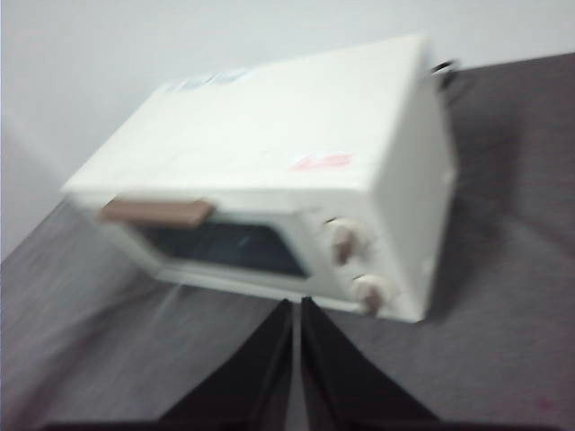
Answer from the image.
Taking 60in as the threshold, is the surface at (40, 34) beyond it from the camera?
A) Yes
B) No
B
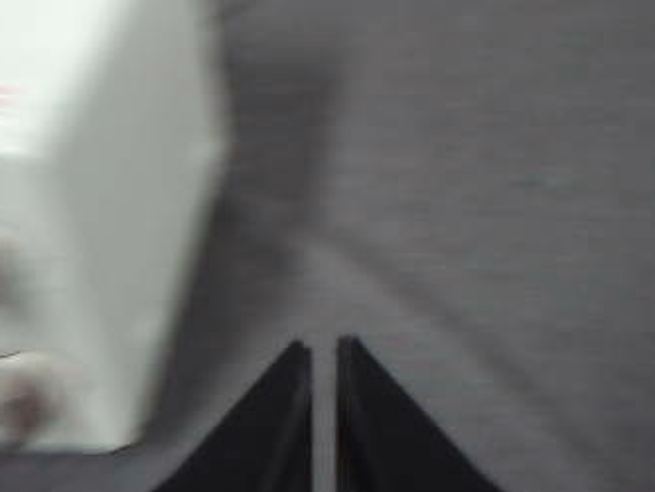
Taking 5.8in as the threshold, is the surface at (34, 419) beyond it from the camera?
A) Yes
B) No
A
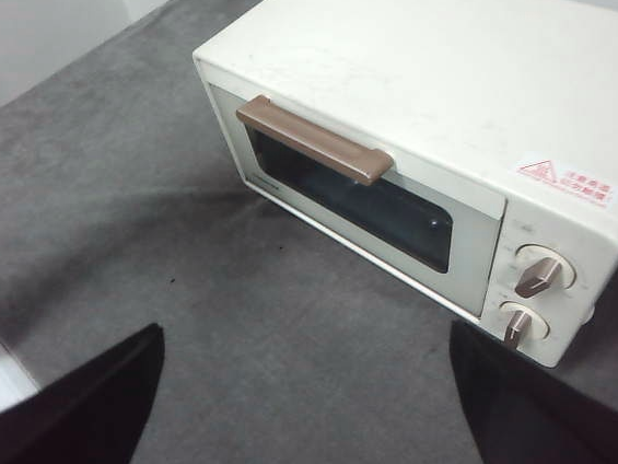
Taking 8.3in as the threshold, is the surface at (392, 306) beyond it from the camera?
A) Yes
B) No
A
